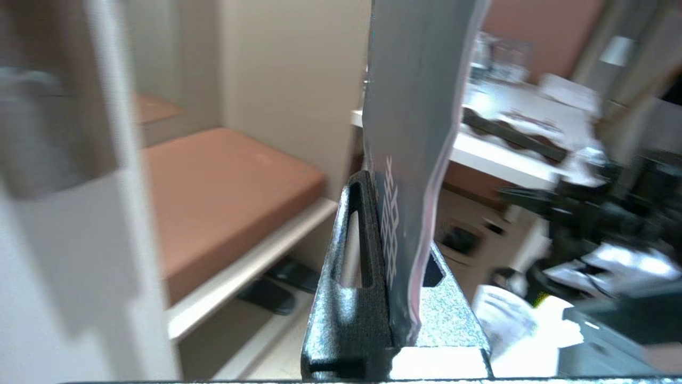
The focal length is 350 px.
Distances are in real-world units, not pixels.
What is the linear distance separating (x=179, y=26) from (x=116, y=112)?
79.0cm

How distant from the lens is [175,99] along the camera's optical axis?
1026mm

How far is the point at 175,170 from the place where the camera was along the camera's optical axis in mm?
904

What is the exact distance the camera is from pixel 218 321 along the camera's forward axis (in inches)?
41.72

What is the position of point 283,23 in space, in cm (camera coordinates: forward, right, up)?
(92.3, -14.6, 45.9)

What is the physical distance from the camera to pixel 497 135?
82.9cm

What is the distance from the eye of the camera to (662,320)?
0.754ft

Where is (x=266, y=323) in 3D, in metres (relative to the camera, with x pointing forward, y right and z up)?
(1.087, -0.225, -0.394)

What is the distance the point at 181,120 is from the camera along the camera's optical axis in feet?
3.48

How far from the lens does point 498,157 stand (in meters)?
0.78

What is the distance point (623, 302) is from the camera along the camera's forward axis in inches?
9.65

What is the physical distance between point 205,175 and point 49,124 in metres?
0.69

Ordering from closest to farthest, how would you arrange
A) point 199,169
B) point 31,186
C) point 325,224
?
point 31,186
point 199,169
point 325,224

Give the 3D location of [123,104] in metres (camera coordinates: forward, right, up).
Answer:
(0.292, -0.181, 0.077)

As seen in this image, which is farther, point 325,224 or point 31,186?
point 325,224

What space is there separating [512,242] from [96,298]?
71.75 inches

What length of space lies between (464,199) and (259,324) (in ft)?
4.56

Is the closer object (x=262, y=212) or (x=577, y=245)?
(x=577, y=245)

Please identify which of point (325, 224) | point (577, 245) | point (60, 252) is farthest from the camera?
point (325, 224)

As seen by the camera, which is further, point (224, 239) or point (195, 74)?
point (195, 74)

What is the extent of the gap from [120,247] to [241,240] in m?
0.44

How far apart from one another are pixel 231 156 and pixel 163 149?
18.4 centimetres

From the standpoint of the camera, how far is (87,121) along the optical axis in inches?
10.01
